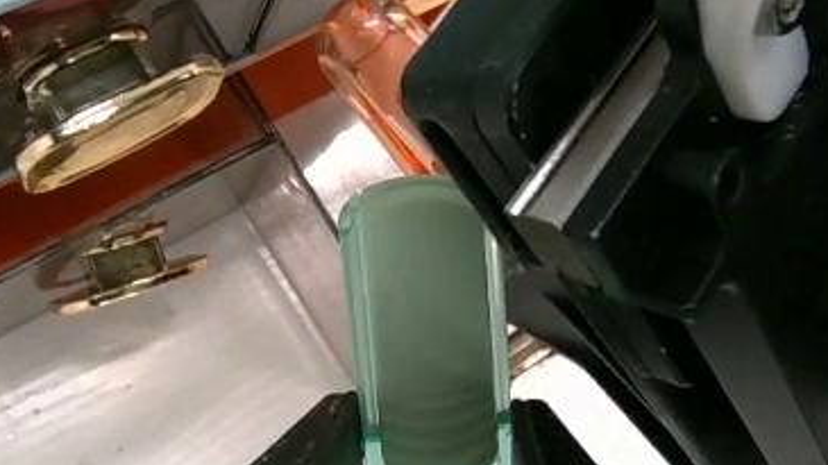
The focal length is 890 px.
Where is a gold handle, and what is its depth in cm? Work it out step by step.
Position in the image: (100, 103)
Opposite edges: (83, 47), (134, 150)
Apparent size = √((134 − 83)² + (150 − 47)²) = 115 px
Physical size ≈ 1.9 cm
Distance from the camera = focal length × physical size ÷ apparent size = 890 × 1.9 ÷ 115 = 14.7 cm
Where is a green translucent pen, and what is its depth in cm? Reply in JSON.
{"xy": [423, 259], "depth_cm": 13.9}
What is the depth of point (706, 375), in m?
0.115
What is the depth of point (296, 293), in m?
0.278
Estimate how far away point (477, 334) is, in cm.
14.1
